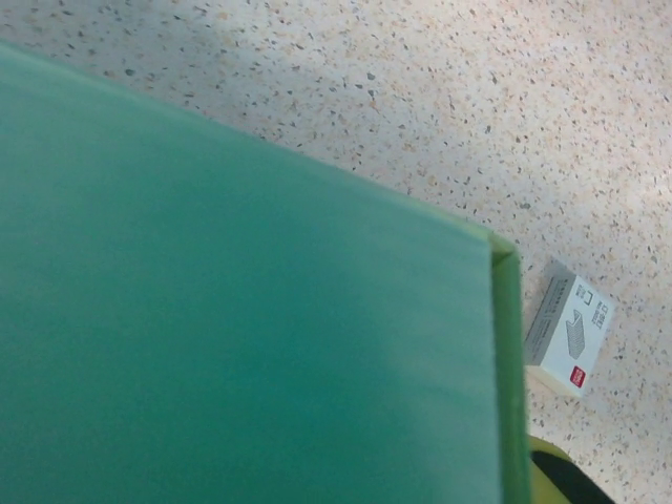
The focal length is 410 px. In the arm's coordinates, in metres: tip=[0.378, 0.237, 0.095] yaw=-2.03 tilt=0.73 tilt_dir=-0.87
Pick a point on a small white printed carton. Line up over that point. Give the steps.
Small white printed carton: pixel (567, 331)
Where the gripper would land: (276, 377)
Offset right in the image ≈ 0.142 m
Offset up in the image ≈ 0.019 m
Image right, in the arm's axes = (cos(yaw), sin(yaw)) = (cos(-2.03), sin(-2.03)) = (-0.443, -0.896)
Image up, in the arm's axes = (-sin(yaw), cos(yaw)) = (0.896, -0.443)
Move = offset right · image right + offset up · image up = 0.142 · (-0.443, -0.896) + 0.019 · (0.896, -0.443) = (-0.046, -0.136) m
Target = tip + move = (0.378, 0.237) + (-0.046, -0.136) = (0.332, 0.101) m
Distance to move = √((-0.046)² + (-0.136)²) = 0.144 m
Lined up before the move (within 0.02 m)? 0.144 ≥ 0.02, so no
